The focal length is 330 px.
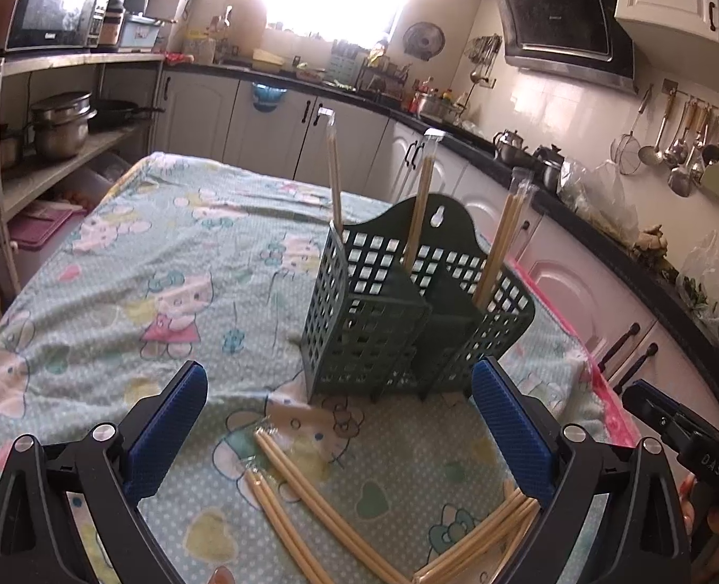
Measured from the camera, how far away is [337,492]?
194 mm

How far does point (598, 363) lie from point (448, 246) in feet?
1.639

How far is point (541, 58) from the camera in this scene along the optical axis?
1.121 metres

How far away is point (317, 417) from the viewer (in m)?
0.239

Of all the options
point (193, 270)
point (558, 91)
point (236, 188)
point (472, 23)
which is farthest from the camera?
point (472, 23)

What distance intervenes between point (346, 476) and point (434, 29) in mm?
2524

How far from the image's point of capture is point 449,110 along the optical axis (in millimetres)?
1515

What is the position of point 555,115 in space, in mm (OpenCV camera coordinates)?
(958, -819, 1190)

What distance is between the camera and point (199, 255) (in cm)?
33.9

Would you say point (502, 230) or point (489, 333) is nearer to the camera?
point (489, 333)

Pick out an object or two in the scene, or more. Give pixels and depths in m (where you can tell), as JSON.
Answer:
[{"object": "green cartoon-print cloth", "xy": [132, 267], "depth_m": 0.284}, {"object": "dark green mesh utensil basket", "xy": [388, 320]}]

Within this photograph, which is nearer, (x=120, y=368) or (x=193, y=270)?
(x=120, y=368)

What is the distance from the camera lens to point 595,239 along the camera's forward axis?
53.7 cm

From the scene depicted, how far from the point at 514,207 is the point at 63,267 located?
0.459 meters

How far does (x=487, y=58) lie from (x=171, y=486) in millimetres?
2395

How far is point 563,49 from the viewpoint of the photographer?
3.123 ft

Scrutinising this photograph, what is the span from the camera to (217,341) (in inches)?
10.26

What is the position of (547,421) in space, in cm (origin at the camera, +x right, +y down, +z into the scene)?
(5.4, 3.7, 7.8)
